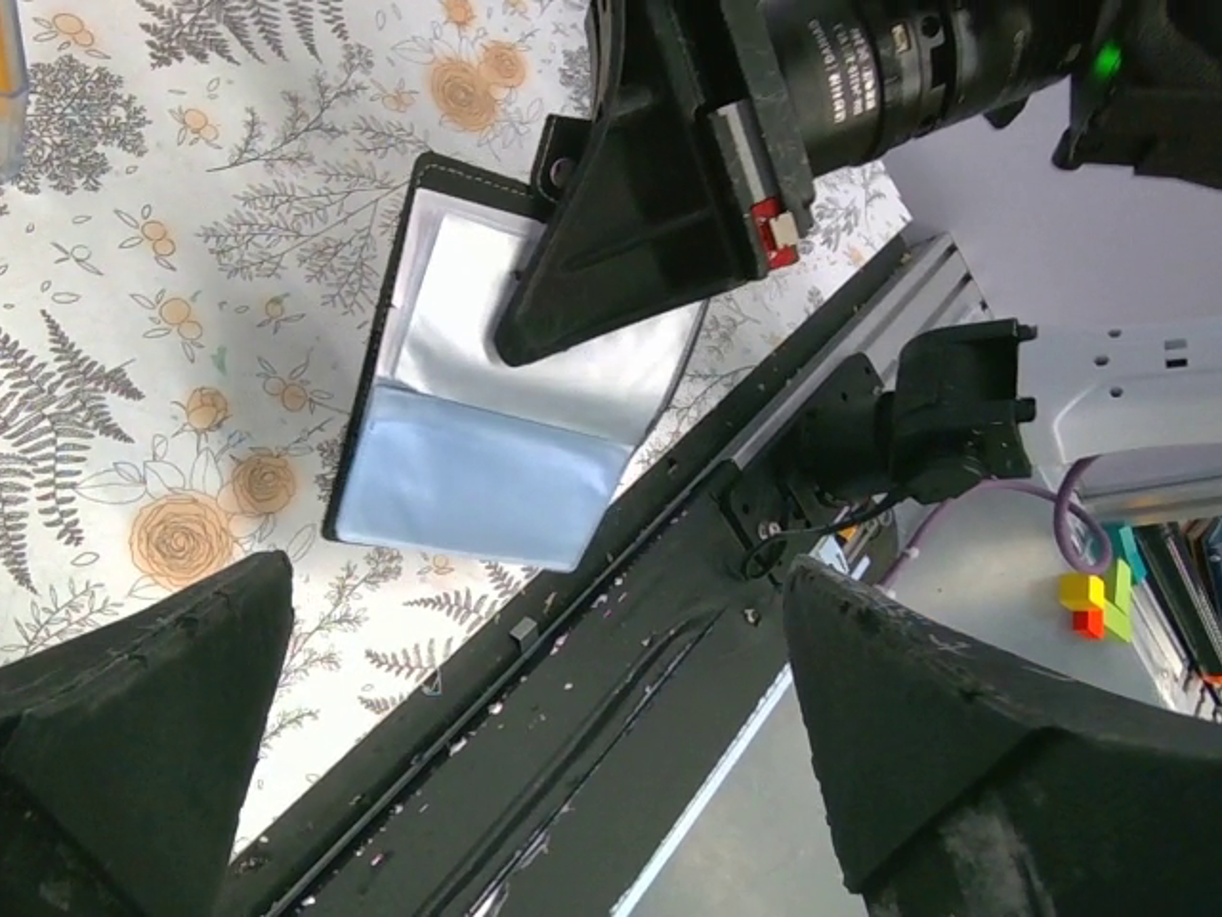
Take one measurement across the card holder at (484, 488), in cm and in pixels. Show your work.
Real span ≈ 9.9 cm
Opposite edges: (371, 357), (651, 427)
Span in pixels = √((651 − 371)² + (427 − 357)²) = 289 px
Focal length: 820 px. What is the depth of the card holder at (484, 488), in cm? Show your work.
Depth = focal length × real span / span in pixels = 820 × 9.9 / 289 = 28.1 cm
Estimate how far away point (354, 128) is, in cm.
41.8
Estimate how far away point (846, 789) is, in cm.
11.6
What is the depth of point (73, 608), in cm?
30.8
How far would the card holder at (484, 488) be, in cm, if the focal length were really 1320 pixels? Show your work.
Depth = focal length × real span / span in pixels = 1320 × 9.9 / 289 = 45.2 cm
